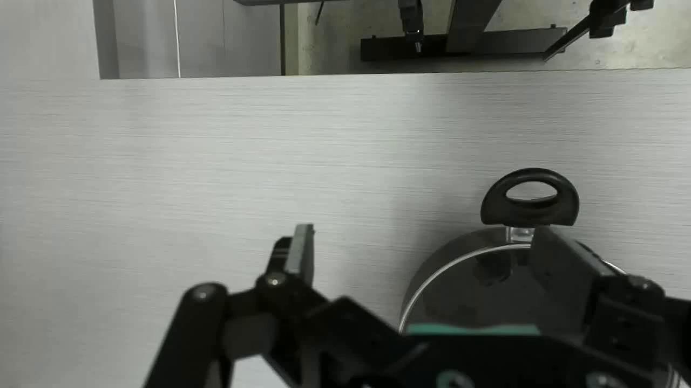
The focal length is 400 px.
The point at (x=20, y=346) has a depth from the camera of 702 millimetres.
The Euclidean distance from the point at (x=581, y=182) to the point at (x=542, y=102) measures 100 millimetres.
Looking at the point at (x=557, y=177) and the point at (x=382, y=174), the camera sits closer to the point at (x=557, y=177).
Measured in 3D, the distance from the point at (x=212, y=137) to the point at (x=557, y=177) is 421 millimetres.
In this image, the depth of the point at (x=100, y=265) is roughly 626 millimetres.
